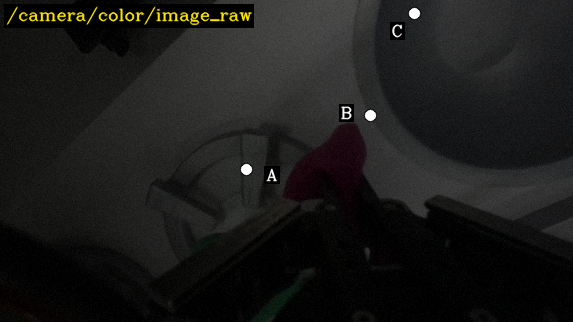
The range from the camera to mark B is 19 cm.
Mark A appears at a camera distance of 20 cm.
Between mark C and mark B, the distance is 6 cm.
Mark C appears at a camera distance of 18 cm.
